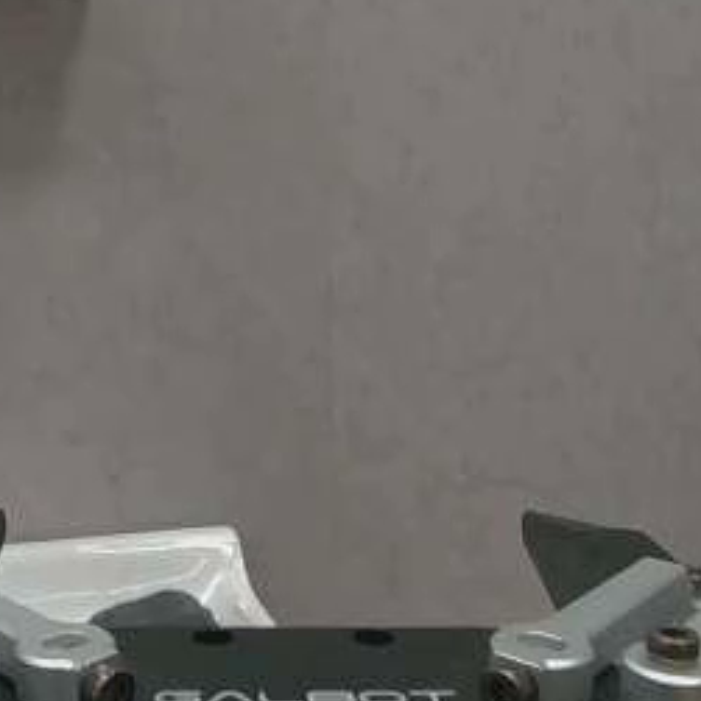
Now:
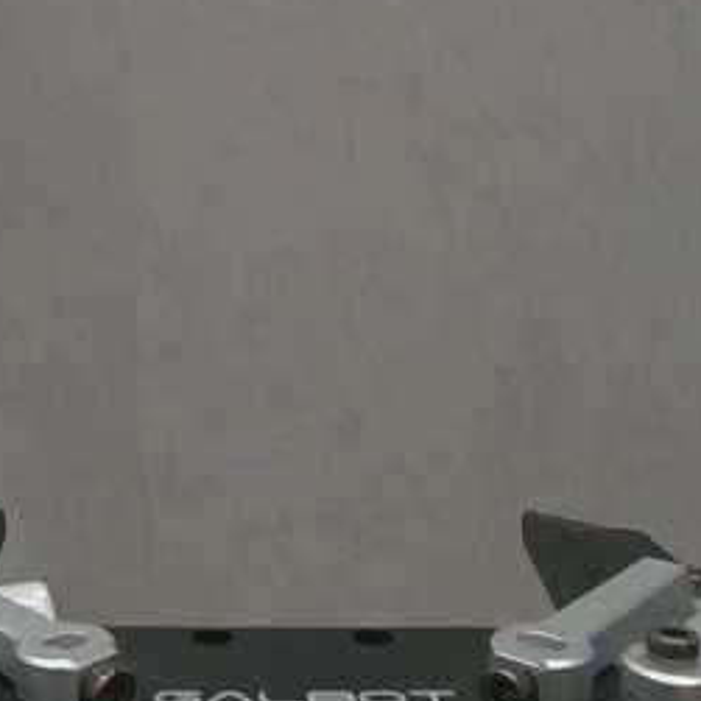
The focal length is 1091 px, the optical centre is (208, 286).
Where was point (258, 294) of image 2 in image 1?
[455, 251]
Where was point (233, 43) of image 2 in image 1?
out of view
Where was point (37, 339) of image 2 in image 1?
[234, 287]
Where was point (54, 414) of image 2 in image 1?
[248, 362]
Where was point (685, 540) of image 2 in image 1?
out of view
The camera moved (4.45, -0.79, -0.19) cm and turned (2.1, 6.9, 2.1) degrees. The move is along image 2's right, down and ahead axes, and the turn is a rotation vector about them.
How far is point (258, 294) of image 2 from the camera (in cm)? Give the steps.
Same point in image 1: (455, 251)
Lens distortion: small
Without the rotation = (455, 251) rotated by (-2.1, -6.9, -2.1) degrees = (319, 285)
Disparity in x = 319 - 258 = 61 px
Pixels from centre = 319 - 208 = 111 px
Depth = (focal length * move right - pixels from centre * move ahead) / disparity = (1091 * 4.45 - 111 * (-0.19)) / 61 = (4854.95 - (-21.09)) / 61 = 4876.04 / 61 = 79.9 cm
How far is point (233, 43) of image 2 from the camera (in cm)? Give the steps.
Same point in image 1: out of view, so can't triangulate
Depth by eye ~ 78.5 cm
